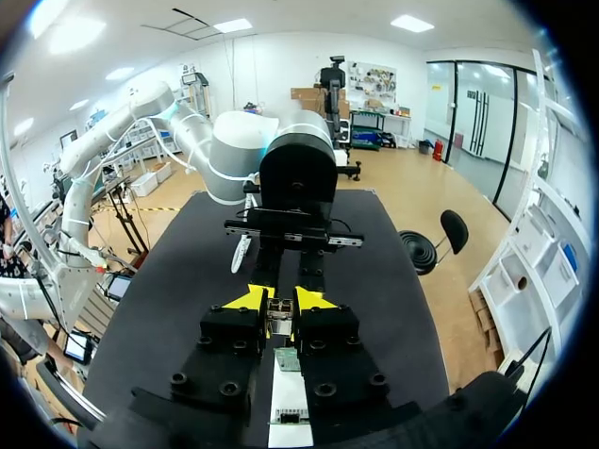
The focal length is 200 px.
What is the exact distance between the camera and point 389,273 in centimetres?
39.3

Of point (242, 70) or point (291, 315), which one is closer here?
point (291, 315)

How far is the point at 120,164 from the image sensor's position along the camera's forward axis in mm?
3261

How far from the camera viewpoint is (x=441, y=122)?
122.62 inches

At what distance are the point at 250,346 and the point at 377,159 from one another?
3481 mm

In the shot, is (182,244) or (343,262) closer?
(343,262)

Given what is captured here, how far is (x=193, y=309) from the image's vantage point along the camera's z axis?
323mm

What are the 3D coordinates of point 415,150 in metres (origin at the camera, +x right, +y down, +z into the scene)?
(2.619, -1.615, 3.683)

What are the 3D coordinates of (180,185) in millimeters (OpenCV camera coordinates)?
(-1721, -562, 2487)

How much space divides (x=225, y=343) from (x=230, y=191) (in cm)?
29.9

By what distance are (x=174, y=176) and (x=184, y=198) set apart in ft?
3.232

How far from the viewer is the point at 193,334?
11.10 inches

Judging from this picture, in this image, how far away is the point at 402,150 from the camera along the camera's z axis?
358.2 cm

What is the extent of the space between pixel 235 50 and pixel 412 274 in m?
4.216

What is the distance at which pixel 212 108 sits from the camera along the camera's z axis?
3203mm

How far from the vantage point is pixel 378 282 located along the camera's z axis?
0.376m

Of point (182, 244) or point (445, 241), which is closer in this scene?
point (182, 244)

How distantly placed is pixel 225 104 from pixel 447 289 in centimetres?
431.3

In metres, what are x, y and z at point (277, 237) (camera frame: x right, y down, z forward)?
(-0.020, 0.012, 0.182)

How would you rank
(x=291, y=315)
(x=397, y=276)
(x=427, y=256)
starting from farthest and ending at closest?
(x=427, y=256) > (x=397, y=276) > (x=291, y=315)

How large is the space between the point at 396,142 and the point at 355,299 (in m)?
4.318

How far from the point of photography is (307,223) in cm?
18.2

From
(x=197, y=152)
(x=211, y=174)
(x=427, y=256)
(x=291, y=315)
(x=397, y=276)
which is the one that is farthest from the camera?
(x=427, y=256)
